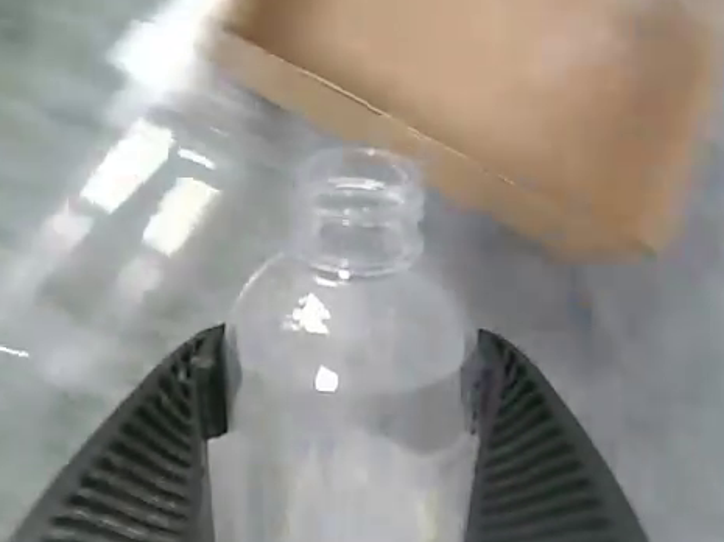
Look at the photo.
the spot at pixel [201, 248] range from camera: 24.7 cm
the spot at pixel [142, 120] depth estimate: 24.5 cm
closer one (the spot at pixel [25, 506], the spot at pixel [475, 112]): the spot at pixel [25, 506]
depth reading for the spot at pixel [80, 368]: 23.8 cm
range to the spot at pixel [170, 229]: 24.5 cm
the spot at pixel [500, 217] distance from the spot at pixel [80, 368]: 15.4 cm
the spot at pixel [500, 217] distance to camera: 25.5 cm
straight-line distance the spot at pixel [170, 229] to the spot at pixel [142, 120]: 3.9 cm
